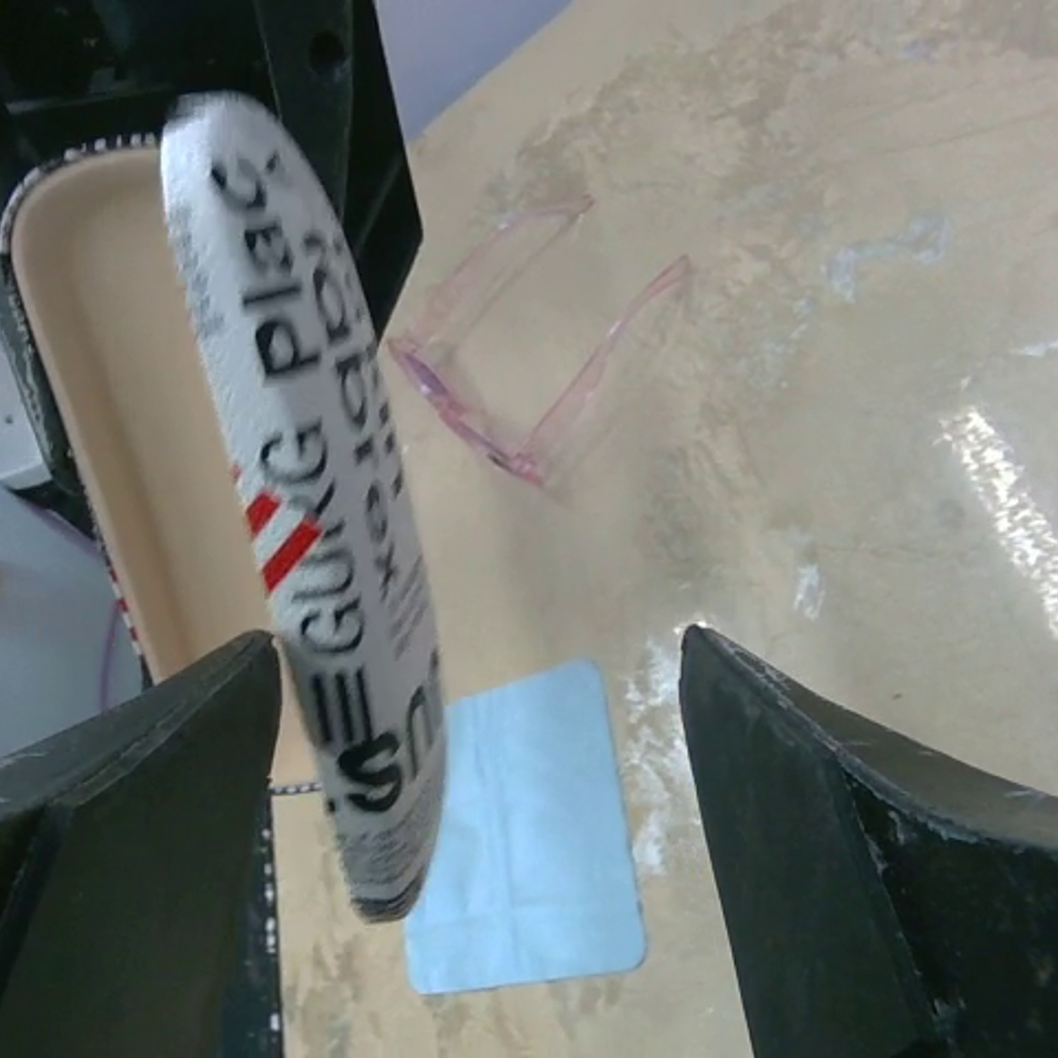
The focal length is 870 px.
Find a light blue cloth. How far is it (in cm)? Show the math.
Pixel: (527, 902)
Edges: (491, 690), (530, 981)
Size in pixels = √((530 - 491)² + (981 - 690)²) = 294 px
True size ≈ 13.9 cm
Depth = focal length · true size / size in pixels = 870 · 13.9 / 294 = 41.1 cm
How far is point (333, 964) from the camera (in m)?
0.46
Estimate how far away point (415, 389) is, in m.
0.58
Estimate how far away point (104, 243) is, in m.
0.17
